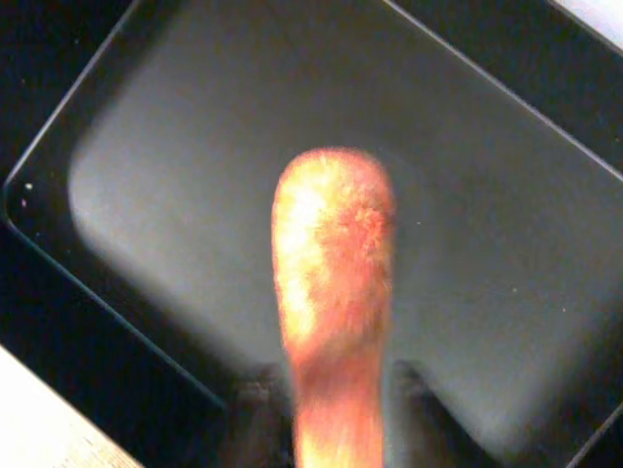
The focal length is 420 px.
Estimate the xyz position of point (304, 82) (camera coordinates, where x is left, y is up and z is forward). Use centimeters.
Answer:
(0.3, 6.1, 17.0)

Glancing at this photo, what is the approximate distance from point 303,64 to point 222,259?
0.280 feet

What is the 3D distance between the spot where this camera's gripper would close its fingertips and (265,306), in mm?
82

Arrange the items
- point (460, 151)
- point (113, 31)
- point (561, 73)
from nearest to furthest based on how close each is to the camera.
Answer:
1. point (561, 73)
2. point (460, 151)
3. point (113, 31)

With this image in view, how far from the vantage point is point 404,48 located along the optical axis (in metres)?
0.17

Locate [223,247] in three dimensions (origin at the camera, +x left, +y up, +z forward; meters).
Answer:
(0.036, -0.006, 0.176)

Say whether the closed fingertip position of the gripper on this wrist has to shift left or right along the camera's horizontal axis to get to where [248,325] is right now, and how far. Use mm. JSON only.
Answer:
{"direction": "left", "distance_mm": 31}

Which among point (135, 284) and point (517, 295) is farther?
point (135, 284)

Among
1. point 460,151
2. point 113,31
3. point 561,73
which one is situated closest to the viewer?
point 561,73

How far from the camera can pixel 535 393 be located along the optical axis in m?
0.16

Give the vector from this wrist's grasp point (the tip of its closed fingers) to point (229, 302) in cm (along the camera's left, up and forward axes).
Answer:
(3.9, 0.6, 8.0)

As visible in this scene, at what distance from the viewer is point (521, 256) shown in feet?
0.52

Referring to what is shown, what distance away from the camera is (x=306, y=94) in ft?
0.56

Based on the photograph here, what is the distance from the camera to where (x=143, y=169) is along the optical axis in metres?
0.18

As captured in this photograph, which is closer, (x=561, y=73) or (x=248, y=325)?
(x=561, y=73)

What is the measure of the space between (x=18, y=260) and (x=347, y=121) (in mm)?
143

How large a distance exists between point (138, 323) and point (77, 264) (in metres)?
0.04

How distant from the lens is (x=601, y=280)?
0.503 feet

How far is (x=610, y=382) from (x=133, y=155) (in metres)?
0.21

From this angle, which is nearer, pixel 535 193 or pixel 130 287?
pixel 535 193

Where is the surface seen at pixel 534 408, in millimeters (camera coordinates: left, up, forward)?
(-87, -68, 158)

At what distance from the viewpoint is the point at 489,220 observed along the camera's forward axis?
15.9cm

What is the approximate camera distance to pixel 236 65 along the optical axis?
0.17 m

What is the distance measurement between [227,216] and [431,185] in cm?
8.3

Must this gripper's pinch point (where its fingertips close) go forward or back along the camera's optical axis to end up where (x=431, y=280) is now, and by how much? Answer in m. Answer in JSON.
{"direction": "forward", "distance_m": 0.066}

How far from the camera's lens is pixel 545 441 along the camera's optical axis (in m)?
0.16

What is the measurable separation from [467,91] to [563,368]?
0.11m
